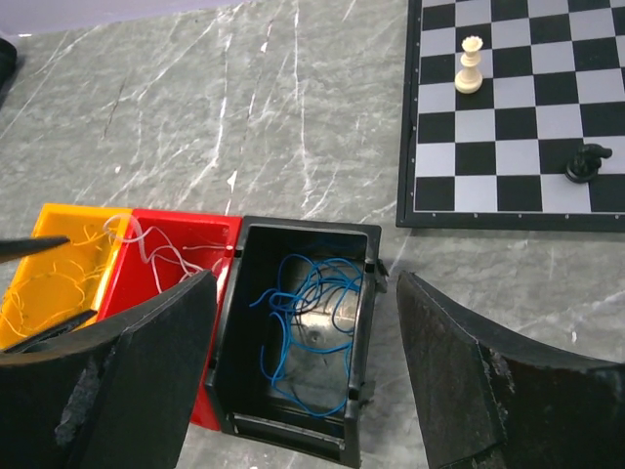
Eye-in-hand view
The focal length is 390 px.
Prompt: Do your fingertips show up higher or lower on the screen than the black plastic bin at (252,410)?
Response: higher

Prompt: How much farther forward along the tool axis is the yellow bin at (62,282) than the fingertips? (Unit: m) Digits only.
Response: 0.139

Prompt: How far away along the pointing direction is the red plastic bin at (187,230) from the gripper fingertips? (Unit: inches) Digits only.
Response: 6.1

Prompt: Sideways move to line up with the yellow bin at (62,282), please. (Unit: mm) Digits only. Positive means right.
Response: -277

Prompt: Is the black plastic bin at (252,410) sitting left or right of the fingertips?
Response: left

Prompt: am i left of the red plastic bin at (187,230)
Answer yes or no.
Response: no

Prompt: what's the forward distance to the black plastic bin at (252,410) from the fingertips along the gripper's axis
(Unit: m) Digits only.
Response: 0.010

